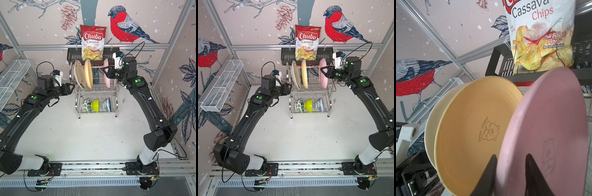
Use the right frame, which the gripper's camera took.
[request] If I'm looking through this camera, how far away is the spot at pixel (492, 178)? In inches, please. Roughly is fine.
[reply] 3 in
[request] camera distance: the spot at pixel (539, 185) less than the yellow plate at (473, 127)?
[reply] Yes
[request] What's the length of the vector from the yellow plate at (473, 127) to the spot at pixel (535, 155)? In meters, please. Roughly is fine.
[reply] 0.12 m
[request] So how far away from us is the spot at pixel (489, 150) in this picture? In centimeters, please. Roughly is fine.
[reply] 22 cm
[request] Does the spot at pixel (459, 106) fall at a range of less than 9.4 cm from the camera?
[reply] No
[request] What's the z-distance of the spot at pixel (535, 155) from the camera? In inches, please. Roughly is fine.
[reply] 4 in
